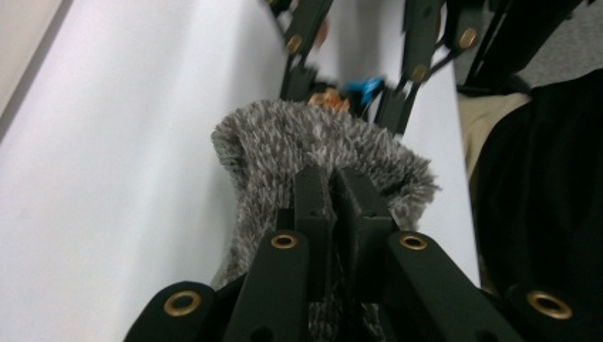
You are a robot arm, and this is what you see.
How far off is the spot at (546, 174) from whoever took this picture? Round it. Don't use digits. twenty-six centimetres
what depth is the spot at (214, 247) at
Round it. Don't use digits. seventeen centimetres
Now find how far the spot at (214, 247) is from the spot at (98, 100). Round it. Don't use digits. twelve centimetres
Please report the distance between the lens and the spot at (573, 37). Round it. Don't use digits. one hundred six centimetres
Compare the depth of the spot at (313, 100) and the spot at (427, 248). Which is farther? the spot at (313, 100)
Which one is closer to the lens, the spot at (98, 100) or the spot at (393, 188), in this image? the spot at (393, 188)
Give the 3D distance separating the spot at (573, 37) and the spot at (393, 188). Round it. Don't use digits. one hundred thirty-nine centimetres
